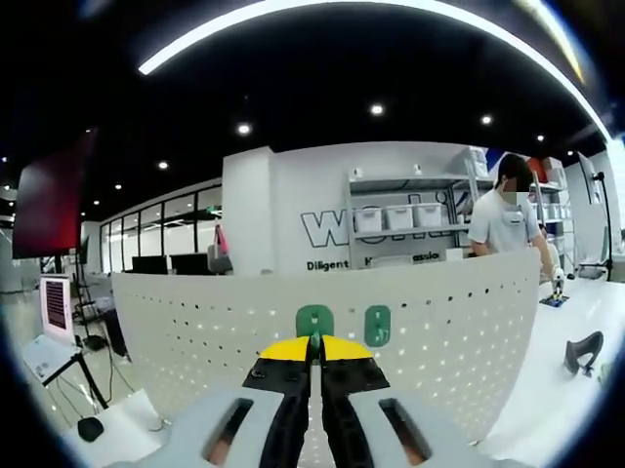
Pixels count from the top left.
I'm wondering how far the green hook at <315, 320> is from the point at <308, 218>. A rough figure will do.
About 102 inches
I'm wondering how far the white pegboard at <430, 322> is from the point at <443, 269>. A rough figure will do.
About 2 inches
What depth would a depth sensor at the camera report for the white pegboard at <430, 322>? A rough figure will do.
About 7 inches
what is distance of the green hook at <315, 320> to the camera
A rough figure will do.
About 5 inches
Find the distance between the point at <300, 155> and the camera. A rough figure will do.
About 108 inches
What's the distance to the point at <308, 218> from the camera position? A rough figure will do.
About 106 inches
